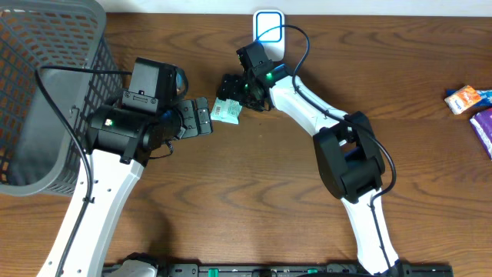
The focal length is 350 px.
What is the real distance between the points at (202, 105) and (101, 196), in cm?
26.5
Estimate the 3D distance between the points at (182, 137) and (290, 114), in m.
0.212
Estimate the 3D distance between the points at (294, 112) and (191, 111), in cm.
19.0
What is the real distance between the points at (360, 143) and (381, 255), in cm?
22.2
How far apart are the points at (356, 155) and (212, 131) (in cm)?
24.8
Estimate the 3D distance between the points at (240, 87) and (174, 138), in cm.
30.3
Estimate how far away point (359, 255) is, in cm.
69.7
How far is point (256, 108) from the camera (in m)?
0.900
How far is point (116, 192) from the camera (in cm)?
41.7
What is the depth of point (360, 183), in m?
0.575
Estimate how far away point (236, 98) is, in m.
0.867
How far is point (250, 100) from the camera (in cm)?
85.5
